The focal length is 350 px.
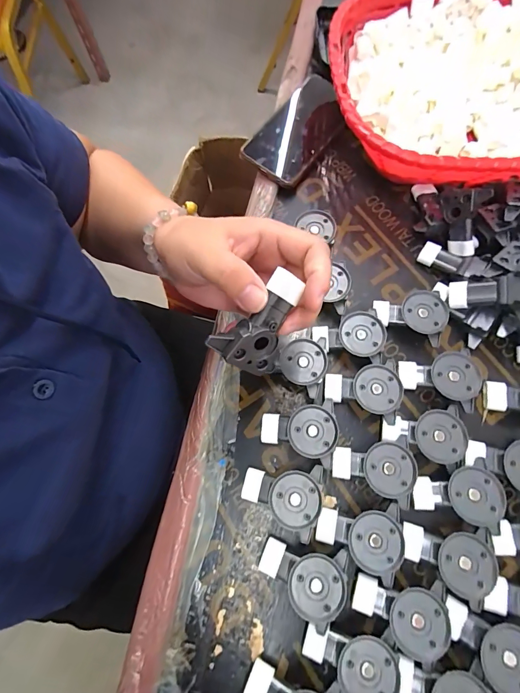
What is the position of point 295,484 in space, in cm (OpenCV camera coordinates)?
(3.0, 11.4, 29.8)

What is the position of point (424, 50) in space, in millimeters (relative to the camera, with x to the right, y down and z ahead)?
(195, -353, 394)

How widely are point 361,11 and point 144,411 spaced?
50.6cm

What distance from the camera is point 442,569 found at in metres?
0.283

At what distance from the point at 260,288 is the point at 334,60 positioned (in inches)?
12.21

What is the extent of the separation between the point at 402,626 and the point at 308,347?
0.223 meters

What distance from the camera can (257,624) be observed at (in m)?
0.298

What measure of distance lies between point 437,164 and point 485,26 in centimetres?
24.8

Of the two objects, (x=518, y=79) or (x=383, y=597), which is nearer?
(x=383, y=597)

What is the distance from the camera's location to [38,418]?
216 millimetres

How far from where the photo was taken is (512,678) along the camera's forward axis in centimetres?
26.4

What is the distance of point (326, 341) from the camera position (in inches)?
13.42

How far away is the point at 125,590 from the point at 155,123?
169.8cm

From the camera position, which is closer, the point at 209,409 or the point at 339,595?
the point at 339,595

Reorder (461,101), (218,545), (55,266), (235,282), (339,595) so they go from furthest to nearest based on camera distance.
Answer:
(461,101), (218,545), (339,595), (55,266), (235,282)

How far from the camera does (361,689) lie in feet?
0.866

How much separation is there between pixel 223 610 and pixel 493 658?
202 millimetres

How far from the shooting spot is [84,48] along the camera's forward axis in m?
1.217

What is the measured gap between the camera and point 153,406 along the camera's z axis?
37.1 centimetres

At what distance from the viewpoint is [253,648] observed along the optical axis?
29.3 cm

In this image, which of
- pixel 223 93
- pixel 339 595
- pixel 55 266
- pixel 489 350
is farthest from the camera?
pixel 223 93

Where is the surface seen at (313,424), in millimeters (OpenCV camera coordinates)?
(47, 68, 312)
